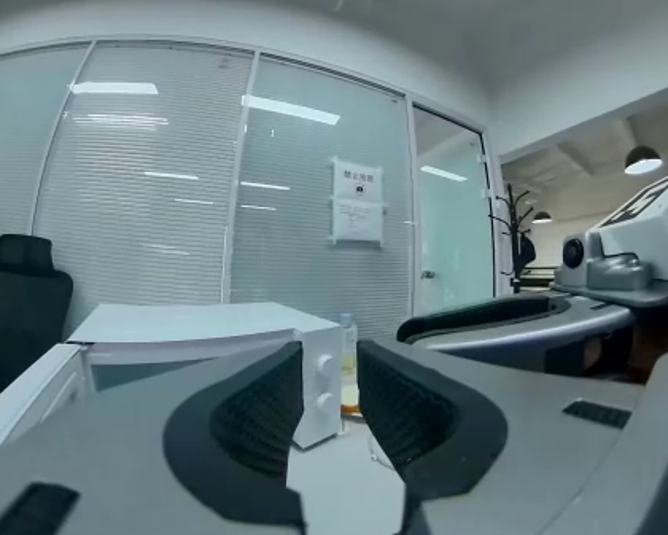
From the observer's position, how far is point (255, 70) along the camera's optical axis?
3.379 ft

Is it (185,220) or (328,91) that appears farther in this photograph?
(328,91)

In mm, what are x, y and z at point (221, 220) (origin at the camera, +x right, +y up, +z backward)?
(-525, 209, -1043)

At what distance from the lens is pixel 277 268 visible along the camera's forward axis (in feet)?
3.77

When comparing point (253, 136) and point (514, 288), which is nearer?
point (253, 136)

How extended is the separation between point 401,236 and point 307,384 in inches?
45.43

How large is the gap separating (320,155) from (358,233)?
1.564 ft

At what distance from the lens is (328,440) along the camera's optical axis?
45.2 centimetres

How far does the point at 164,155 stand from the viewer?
918 mm

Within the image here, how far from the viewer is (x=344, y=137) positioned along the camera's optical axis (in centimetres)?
124.7

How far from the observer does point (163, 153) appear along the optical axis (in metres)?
0.92

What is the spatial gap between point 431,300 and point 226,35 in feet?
6.89

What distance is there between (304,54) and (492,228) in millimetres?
1932

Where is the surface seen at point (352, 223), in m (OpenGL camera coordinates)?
(0.100, 0.235, -1.276)

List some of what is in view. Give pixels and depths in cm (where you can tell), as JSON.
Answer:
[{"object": "glass wall", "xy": [170, 187]}, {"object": "white notice", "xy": [358, 209], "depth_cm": 128.7}]

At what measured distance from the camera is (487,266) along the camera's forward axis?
1.78 meters

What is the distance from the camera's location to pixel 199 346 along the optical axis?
32.3cm
